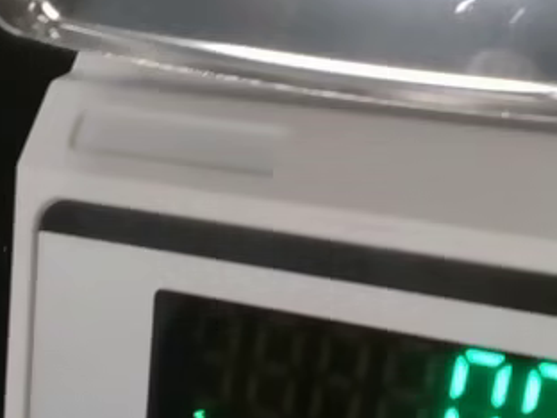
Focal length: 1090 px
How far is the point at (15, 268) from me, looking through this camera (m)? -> 0.202 m
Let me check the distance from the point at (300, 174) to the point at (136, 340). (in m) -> 0.042 m
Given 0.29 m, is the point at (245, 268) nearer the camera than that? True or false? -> true
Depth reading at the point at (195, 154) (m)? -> 0.189 m
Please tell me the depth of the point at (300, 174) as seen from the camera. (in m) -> 0.180 m
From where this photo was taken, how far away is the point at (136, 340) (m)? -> 0.194 m
